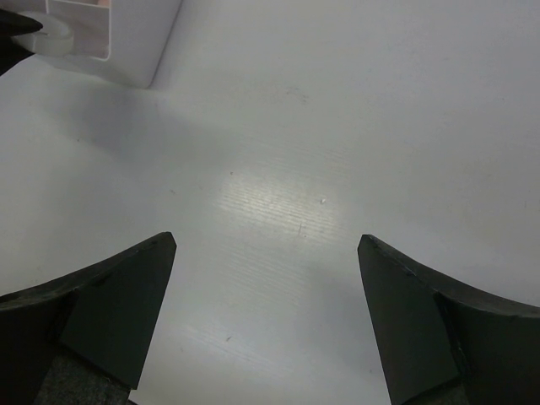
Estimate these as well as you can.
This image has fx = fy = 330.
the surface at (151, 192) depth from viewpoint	40.0 cm.
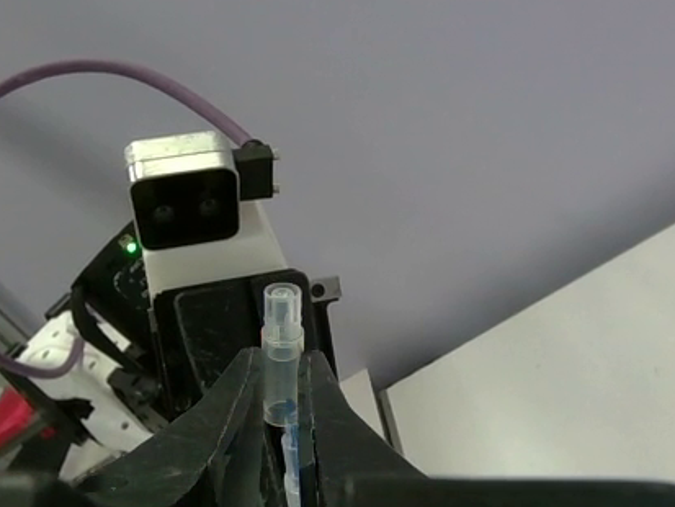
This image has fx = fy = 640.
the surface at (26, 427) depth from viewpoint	133.3 cm.
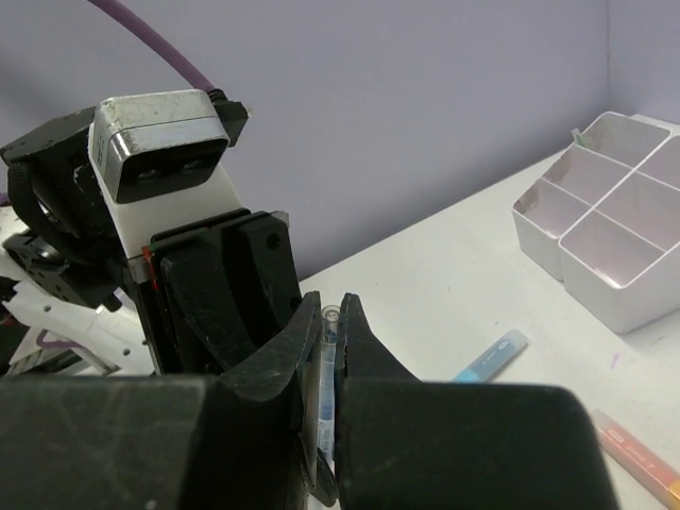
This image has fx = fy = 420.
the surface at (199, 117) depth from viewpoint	15.6 cm.
